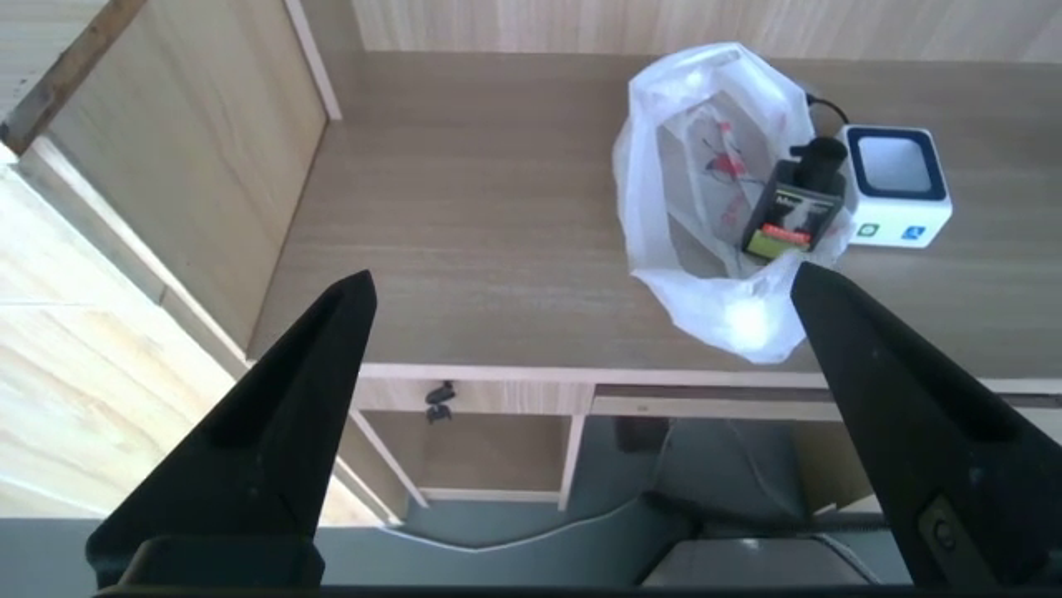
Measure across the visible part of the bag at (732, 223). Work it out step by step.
Physical size: about 30.1 cm
Edge pixels: (670, 57), (784, 360)
Size in the image = sqrt((784 - 670)^2 + (360 - 57)^2) = 324 px
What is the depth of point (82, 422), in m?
0.547
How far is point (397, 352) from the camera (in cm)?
47.3
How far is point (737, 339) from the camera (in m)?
0.405
